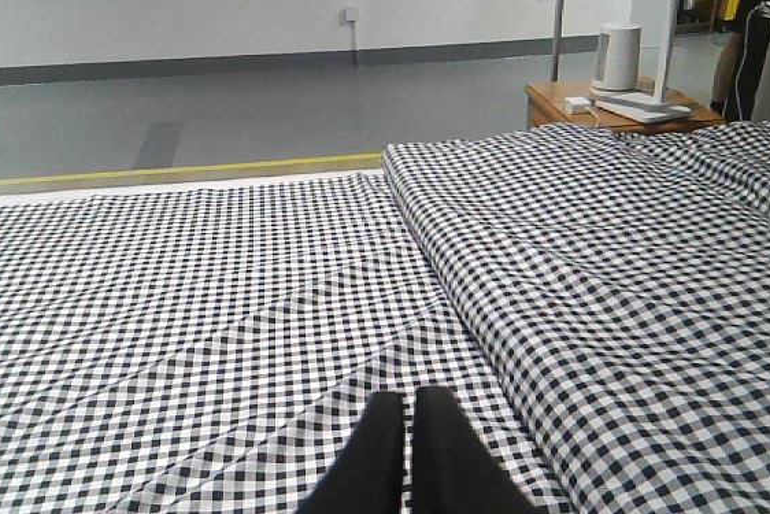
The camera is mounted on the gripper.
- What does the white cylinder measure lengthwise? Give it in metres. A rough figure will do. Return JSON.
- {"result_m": 0.2}
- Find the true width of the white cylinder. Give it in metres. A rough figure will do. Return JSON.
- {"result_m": 0.1}
